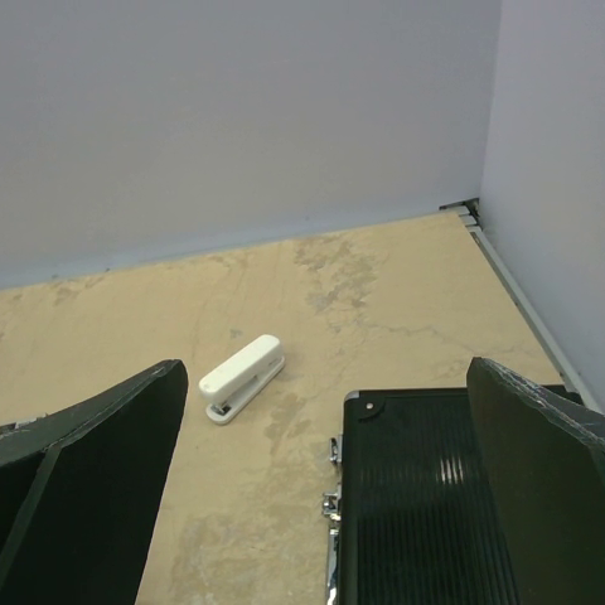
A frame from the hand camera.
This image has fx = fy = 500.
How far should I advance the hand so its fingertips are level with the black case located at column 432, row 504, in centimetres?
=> 4.0 centimetres
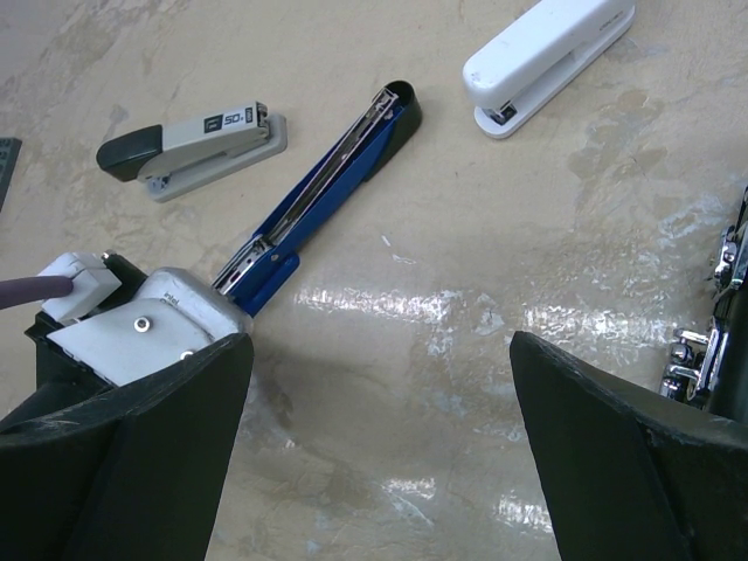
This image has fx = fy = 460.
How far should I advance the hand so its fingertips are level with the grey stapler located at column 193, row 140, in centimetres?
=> 22.4 centimetres
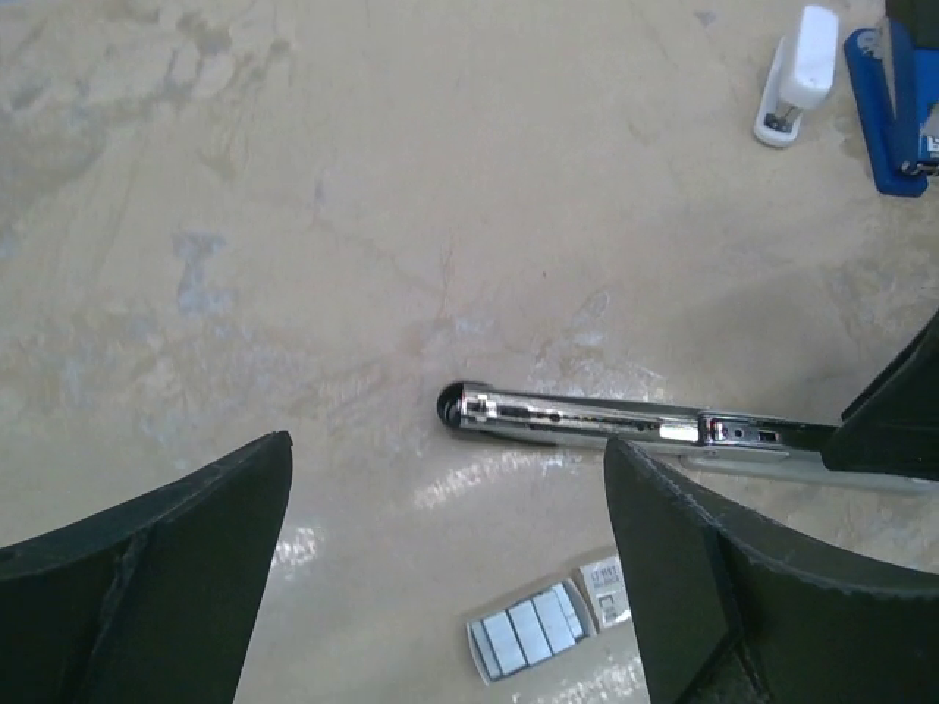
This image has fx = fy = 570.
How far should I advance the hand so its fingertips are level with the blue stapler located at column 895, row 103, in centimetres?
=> 30.6 centimetres
